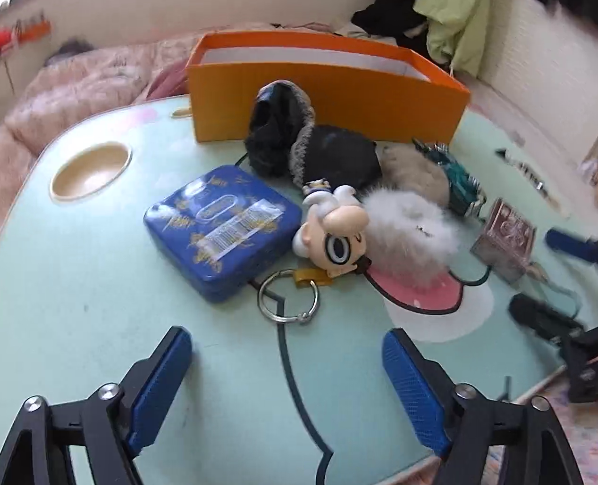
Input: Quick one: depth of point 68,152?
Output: approx. 202mm
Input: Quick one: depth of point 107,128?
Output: approx. 229mm
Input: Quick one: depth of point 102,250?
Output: approx. 140mm
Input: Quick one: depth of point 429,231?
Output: approx. 135mm
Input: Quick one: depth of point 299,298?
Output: approx. 136mm
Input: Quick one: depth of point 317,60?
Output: approx. 278mm
